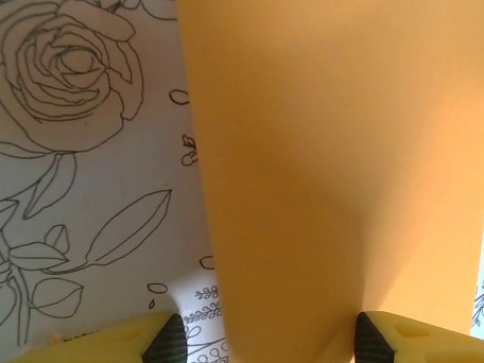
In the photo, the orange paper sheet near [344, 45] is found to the right of the gripper.
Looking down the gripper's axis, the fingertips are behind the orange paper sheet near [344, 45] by 0.018 m.
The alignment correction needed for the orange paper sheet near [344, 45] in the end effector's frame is 0.015 m to the right and 0.060 m up.
